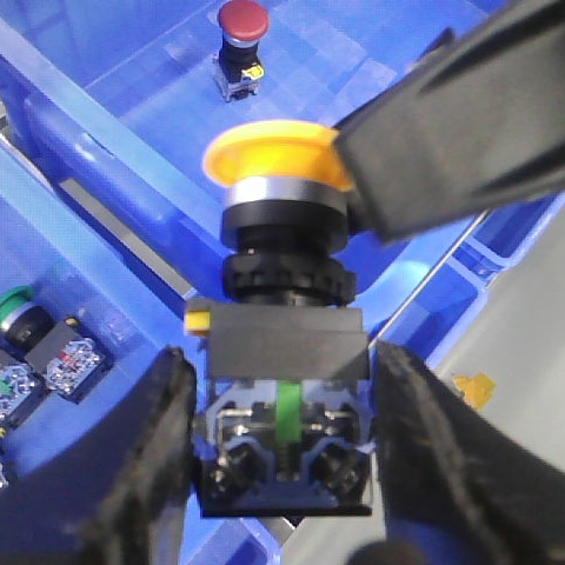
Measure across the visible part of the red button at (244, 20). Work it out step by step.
True span ≈ 3.8 cm
Endpoints: (218, 20), (268, 20)
Span in the image = 268 - 218 = 50 px
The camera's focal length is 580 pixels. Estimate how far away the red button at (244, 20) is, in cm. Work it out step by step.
Distance = focal length × true span / span in the image = 580 × 3.8 / 50 = 44.1 cm
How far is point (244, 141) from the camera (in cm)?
12.4
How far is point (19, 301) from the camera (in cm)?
36.7
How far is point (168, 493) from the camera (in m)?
0.09
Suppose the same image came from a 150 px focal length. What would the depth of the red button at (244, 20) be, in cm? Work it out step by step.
Distance = focal length × true span / span in the image = 150 × 3.8 / 50 = 11.4 cm
